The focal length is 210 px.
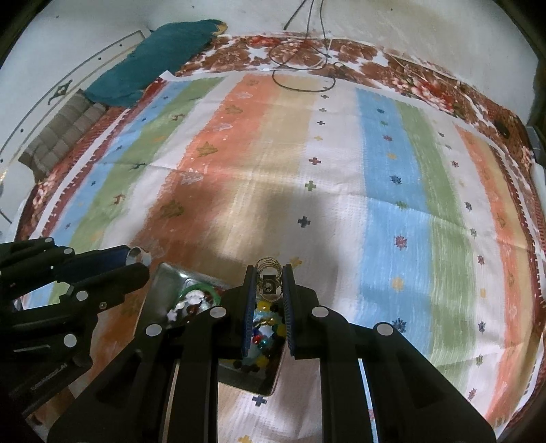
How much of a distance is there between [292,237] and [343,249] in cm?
6.7

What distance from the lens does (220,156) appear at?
338mm

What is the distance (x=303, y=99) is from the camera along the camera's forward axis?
1.375ft

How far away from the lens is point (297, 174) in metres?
0.31

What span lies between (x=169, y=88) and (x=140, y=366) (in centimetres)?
74.5

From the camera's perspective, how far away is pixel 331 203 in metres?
0.28

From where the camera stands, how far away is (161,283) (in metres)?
0.19

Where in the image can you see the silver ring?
(135, 253)

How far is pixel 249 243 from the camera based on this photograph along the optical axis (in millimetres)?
263

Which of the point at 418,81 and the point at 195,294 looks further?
the point at 418,81

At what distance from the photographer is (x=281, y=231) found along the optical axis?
10.58 inches

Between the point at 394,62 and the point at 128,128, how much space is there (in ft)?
2.99

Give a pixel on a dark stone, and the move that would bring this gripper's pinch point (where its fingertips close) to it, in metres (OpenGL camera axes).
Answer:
(269, 286), offset (-0.003, -0.001, 0.009)

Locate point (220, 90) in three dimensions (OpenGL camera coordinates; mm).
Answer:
(-136, 348, -460)

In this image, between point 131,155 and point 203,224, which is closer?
point 203,224

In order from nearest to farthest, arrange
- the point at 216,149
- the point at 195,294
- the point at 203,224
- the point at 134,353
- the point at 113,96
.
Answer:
the point at 134,353 → the point at 195,294 → the point at 203,224 → the point at 216,149 → the point at 113,96

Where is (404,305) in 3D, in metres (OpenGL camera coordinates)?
(0.163, -0.102, -0.208)

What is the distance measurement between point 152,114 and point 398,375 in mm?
641

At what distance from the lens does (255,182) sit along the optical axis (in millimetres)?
308
